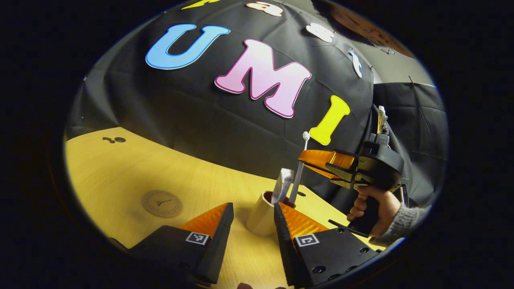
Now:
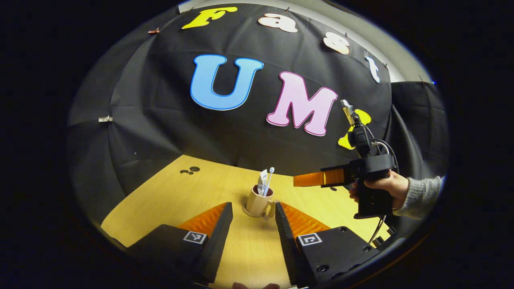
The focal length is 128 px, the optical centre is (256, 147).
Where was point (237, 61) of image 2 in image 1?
[205, 27]
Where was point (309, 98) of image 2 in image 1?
[275, 69]
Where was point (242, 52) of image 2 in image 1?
[215, 22]
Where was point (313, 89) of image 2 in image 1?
[283, 62]
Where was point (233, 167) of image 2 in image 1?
[169, 148]
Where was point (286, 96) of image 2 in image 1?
[246, 60]
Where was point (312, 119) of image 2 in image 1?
[276, 93]
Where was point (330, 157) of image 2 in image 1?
[298, 150]
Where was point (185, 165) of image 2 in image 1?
[112, 134]
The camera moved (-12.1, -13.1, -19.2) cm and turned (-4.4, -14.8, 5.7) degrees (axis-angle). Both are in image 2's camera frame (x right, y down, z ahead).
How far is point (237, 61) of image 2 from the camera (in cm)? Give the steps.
Match in image 1: (205, 27)
Lens distortion: too large to triangulate
Depth by eye: about 47.7 cm
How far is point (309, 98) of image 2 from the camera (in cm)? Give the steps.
Match in image 1: (275, 69)
Lens distortion: too large to triangulate
Depth by eye: about 57.0 cm
